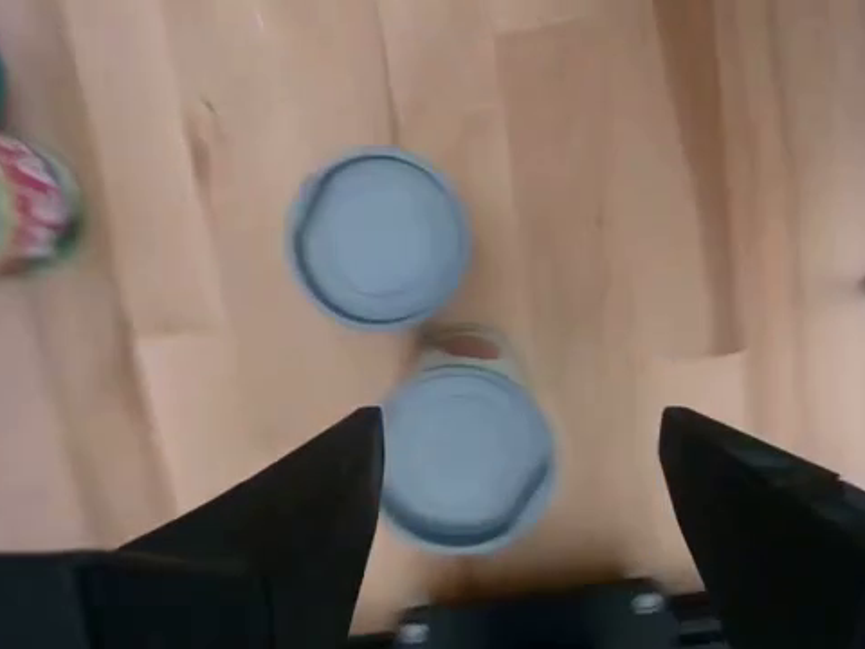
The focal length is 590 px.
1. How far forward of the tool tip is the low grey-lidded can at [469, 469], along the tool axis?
0.064 m
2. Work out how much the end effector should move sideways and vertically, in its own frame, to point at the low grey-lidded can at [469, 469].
0.012 m left, 0.053 m down
